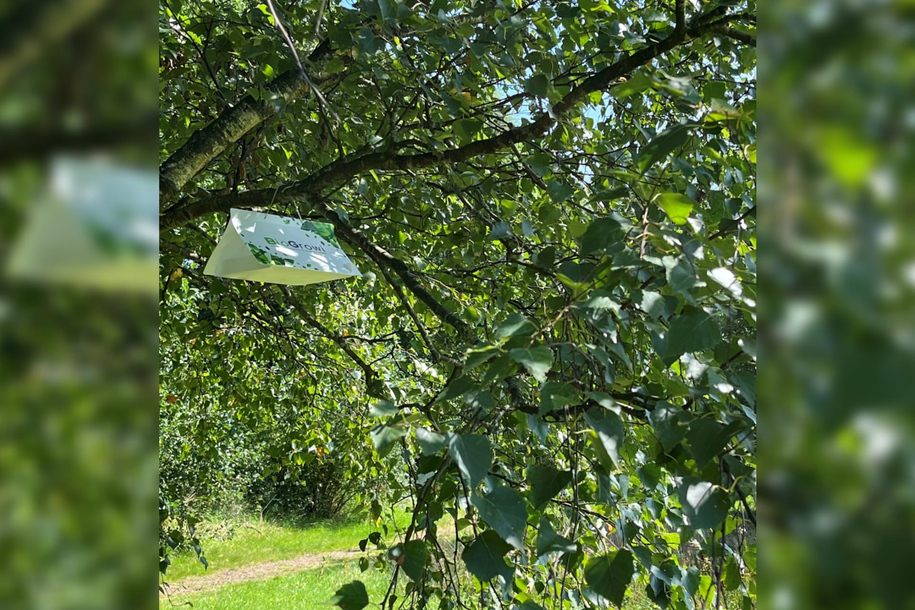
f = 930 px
Prompt: How wide does the green leaf at column 504, row 514 measure? No need to be exact.
Response: 4 cm

Prompt: Between the thick tree branch at column 430, row 159 and the green leaf at column 504, row 514, how far is it? No need to be exact.
Response: 88 cm

Prompt: What is the real-world size of the green leaf at column 504, row 514 at its longest? No need to be exact.
Response: 7 cm

Prompt: Depth reading at the green leaf at column 504, row 514? No need to be exact.
Response: 96 cm

